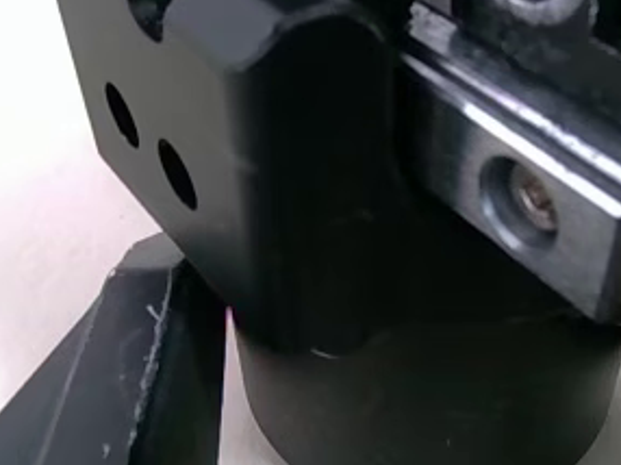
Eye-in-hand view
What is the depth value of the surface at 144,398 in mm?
63
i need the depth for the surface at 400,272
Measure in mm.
65
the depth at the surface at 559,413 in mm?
86
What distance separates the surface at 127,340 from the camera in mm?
68
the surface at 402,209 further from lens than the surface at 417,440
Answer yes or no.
no
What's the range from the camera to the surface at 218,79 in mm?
55
